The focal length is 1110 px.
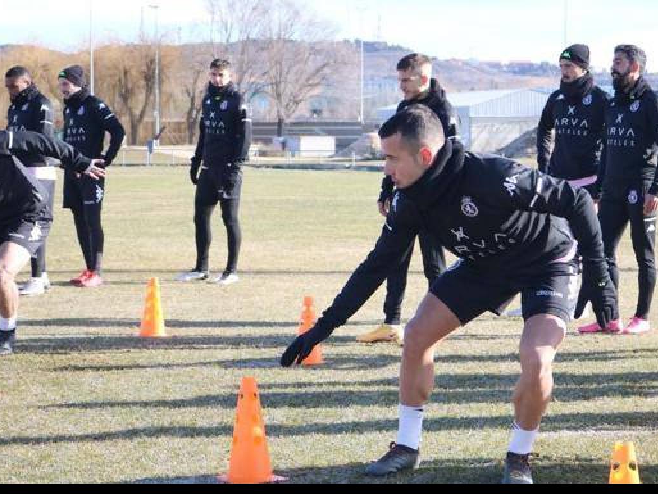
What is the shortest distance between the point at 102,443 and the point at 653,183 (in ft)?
17.8

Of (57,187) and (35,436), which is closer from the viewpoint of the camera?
(35,436)

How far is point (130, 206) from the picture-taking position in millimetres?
26105

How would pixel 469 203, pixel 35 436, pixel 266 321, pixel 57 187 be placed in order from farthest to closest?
1. pixel 57 187
2. pixel 266 321
3. pixel 35 436
4. pixel 469 203

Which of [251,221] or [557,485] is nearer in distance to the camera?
[557,485]

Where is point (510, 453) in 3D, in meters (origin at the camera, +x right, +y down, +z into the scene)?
(0.88, 1.00, 5.37)

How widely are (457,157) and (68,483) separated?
249 cm

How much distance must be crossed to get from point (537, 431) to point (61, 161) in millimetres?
5154

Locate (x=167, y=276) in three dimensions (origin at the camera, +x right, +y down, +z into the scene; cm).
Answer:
(-200, 36, 1379)

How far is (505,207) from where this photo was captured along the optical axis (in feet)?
17.5

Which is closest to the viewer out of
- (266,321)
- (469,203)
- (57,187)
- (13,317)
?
(469,203)

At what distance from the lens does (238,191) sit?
12.9m

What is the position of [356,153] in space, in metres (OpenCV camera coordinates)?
(1.74, -5.93, 70.29)

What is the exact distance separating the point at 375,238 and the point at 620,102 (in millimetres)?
9075

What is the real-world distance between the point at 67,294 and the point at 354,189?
2178 cm

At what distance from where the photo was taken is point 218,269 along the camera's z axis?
14610mm

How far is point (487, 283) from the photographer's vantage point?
5.71 meters

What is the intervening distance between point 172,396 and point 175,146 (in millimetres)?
72901

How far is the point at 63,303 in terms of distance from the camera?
1158 cm

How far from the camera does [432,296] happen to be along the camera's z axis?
19.0 ft

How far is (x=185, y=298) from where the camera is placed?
11915mm

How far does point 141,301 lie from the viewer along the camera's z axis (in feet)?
38.7

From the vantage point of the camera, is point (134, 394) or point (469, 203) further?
point (134, 394)
